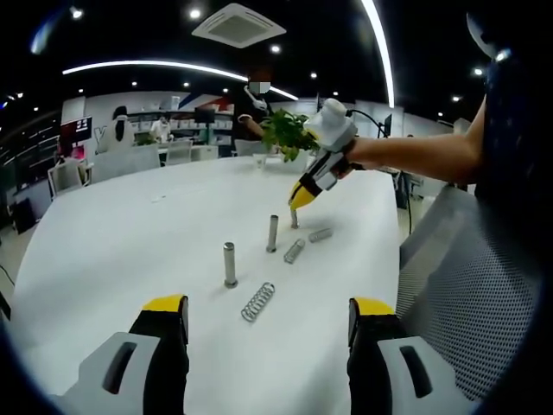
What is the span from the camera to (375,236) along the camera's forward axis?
0.351 metres

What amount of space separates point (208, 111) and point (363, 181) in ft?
12.034

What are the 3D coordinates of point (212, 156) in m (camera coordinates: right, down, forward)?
(-1.110, -1.045, 3.076)

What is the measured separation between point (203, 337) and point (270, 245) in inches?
6.62

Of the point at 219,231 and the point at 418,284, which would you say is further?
the point at 219,231

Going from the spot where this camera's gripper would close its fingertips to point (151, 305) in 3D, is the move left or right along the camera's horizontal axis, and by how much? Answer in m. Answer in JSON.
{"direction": "left", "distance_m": 0.075}

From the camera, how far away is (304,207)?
47.1 cm

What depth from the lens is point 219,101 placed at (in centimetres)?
424.5

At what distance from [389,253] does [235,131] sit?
1.506 meters

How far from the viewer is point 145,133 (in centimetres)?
290.2

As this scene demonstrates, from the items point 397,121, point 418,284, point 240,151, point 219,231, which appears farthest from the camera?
point 397,121

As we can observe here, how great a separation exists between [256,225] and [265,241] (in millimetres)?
64

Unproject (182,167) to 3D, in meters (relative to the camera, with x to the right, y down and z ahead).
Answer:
(-0.513, -0.260, 0.912)

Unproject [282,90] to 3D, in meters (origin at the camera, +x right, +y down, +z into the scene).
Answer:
(0.229, -3.517, 4.358)

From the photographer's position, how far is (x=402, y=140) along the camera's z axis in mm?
239

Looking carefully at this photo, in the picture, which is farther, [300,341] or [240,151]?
[240,151]

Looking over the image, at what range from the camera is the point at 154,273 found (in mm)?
201

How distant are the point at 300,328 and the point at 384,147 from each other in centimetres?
29.4

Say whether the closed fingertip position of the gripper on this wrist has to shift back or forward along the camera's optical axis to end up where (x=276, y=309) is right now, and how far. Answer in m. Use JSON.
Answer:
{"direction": "forward", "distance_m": 0.065}

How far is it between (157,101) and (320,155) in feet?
15.746

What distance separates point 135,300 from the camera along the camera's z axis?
0.152 m

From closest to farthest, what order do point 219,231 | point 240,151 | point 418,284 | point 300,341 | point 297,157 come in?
point 300,341, point 418,284, point 219,231, point 297,157, point 240,151

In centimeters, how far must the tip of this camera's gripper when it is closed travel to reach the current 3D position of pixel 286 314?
7.8

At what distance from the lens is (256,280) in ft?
0.726

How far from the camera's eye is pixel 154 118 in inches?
127.32

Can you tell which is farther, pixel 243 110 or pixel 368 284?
pixel 243 110

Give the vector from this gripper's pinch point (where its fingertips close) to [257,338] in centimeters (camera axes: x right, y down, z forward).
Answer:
(-2.0, 6.1, 2.9)
